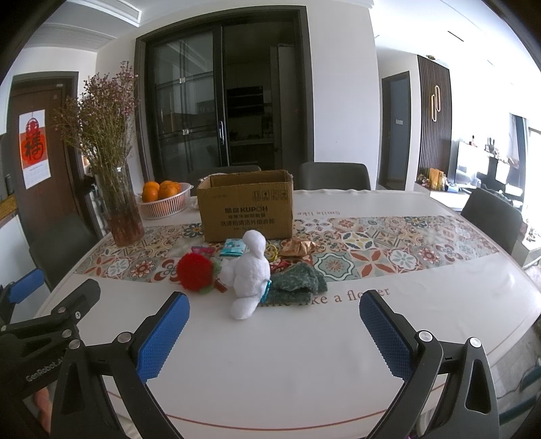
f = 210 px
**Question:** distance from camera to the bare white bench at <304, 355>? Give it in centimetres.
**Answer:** approx. 26.2 cm

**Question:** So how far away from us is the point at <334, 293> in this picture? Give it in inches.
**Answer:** approx. 14.4 in

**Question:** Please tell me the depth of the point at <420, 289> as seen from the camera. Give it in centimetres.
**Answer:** approx. 34.3 cm

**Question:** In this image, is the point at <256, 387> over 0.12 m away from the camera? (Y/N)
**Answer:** Y

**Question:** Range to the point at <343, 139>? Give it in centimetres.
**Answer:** approx. 154.5 cm

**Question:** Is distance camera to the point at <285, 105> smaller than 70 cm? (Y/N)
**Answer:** N

